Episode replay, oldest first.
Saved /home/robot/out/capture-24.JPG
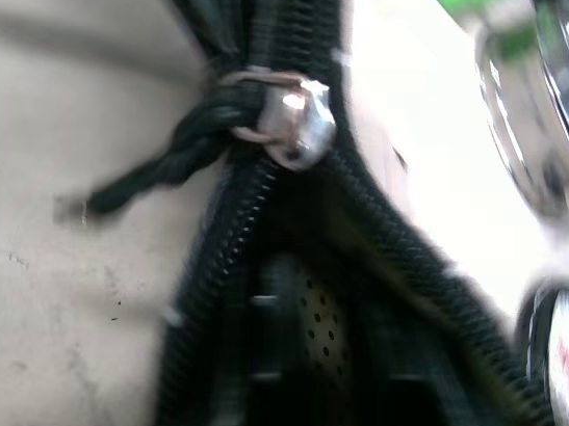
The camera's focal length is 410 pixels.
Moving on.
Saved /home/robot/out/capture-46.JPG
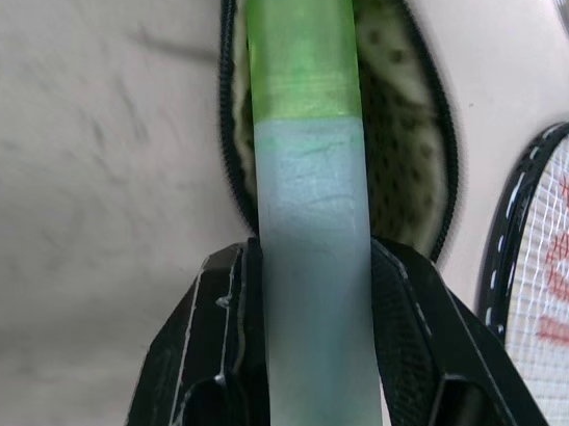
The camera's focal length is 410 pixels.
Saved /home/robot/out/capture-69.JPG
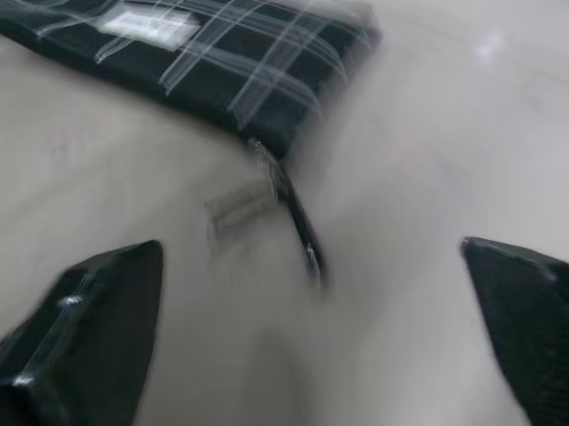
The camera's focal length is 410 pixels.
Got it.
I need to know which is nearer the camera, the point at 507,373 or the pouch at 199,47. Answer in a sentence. From the camera's viewpoint, the closer of the point at 507,373 and the pouch at 199,47 is the point at 507,373.
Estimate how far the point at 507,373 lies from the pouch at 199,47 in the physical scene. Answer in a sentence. Measured point to point, the pouch at 199,47 and the point at 507,373 are 20.4 centimeters apart.
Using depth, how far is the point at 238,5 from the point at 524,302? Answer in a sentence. Between the point at 238,5 and the point at 524,302, the distance is 23.0 centimeters.
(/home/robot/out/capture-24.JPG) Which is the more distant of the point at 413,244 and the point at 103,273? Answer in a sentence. Out of the point at 413,244 and the point at 103,273, the one further from the camera is the point at 103,273.
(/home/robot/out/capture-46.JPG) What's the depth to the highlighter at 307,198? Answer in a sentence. The distance from the camera to the highlighter at 307,198 comes out to 8.7 centimeters.
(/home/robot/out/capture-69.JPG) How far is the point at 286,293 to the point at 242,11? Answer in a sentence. distance from the point at 286,293 to the point at 242,11 is roughly 17.4 centimeters
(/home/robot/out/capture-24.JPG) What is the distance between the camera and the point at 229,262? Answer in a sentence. The point at 229,262 is at a depth of 6.7 centimeters.
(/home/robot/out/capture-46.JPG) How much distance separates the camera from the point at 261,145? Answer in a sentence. The distance from the camera to the point at 261,145 is 8.9 centimeters.
